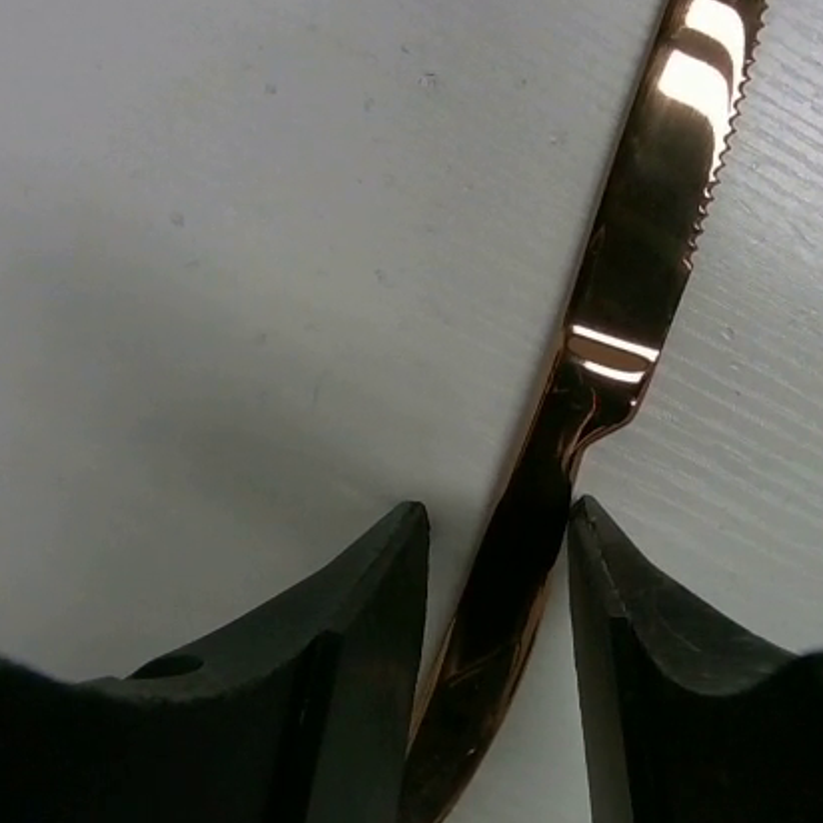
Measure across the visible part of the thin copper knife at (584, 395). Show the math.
Physical span ≈ 1.7 cm
Edge pixels: (546, 382), (633, 412)
Span in pixels = √((633 − 546)² + (412 − 382)²) = 92 px
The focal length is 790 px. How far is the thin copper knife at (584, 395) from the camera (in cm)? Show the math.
Distance from the camera = focal length × physical span ÷ span in pixels = 790 × 1.7 ÷ 92 = 14.6 cm
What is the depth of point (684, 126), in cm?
13.6
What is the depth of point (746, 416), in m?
0.145
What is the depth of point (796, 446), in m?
0.147
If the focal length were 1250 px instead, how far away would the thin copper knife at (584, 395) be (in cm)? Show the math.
Distance from the camera = focal length × physical span ÷ span in pixels = 1250 × 1.7 ÷ 92 = 23.1 cm
